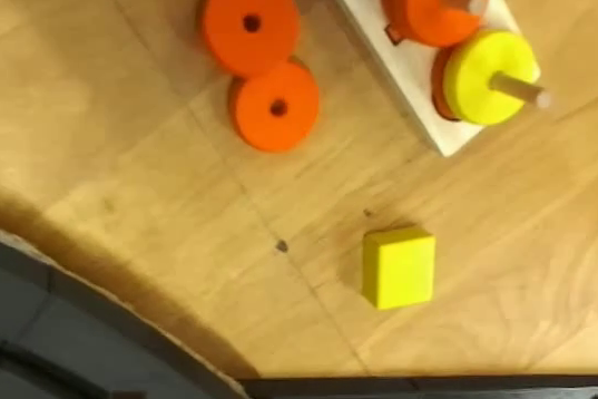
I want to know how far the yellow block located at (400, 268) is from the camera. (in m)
I'd estimate 0.370 m.
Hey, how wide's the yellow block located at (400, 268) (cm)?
3.4 cm, roughly.
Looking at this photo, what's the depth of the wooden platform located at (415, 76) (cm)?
Looks like 33.3 cm.
